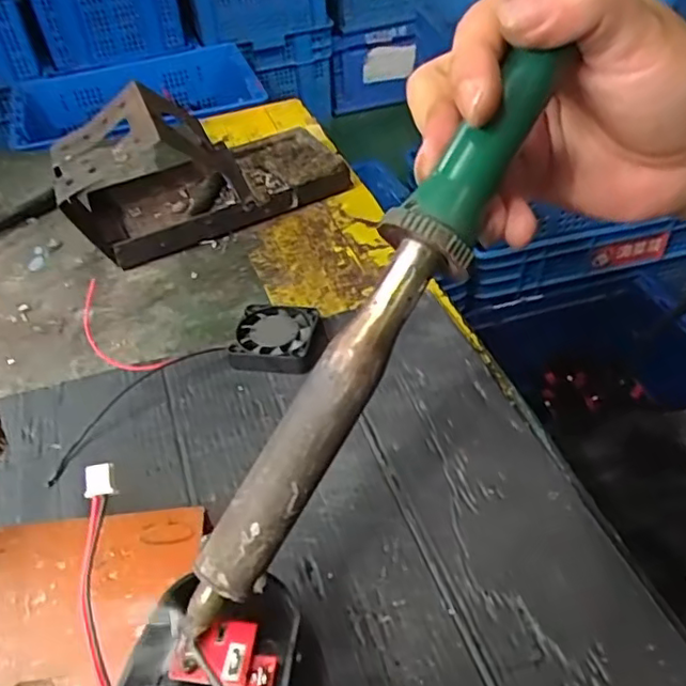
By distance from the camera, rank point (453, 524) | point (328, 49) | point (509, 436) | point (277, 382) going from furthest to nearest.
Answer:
point (328, 49) → point (277, 382) → point (509, 436) → point (453, 524)

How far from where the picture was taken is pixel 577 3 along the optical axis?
198 mm

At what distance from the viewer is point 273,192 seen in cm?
42.9

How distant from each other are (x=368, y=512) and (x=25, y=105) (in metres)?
1.795

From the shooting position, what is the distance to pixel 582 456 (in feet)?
1.515

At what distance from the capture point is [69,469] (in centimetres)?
28.8

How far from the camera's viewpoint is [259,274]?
0.394m

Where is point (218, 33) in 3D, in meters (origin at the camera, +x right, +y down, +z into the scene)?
(-0.335, -0.833, 1.774)

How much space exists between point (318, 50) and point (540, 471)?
1.830 metres

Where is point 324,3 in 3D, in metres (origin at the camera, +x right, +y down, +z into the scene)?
(-0.051, -0.931, 1.807)

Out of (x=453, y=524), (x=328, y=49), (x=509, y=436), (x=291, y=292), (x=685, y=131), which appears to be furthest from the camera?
(x=328, y=49)

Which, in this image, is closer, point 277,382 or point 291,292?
point 277,382

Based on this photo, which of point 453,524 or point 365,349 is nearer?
point 365,349

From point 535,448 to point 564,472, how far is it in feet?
0.051

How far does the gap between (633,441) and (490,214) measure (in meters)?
0.305

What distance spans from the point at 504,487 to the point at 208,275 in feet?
0.705

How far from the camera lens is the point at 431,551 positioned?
9.91 inches

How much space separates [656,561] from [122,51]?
5.908 feet

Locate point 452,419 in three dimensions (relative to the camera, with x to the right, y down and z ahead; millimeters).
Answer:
(49, 34, 297)

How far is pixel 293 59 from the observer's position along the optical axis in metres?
1.865

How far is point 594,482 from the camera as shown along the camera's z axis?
0.435 meters

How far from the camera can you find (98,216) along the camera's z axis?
1.412 feet

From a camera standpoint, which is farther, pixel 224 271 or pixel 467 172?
pixel 224 271
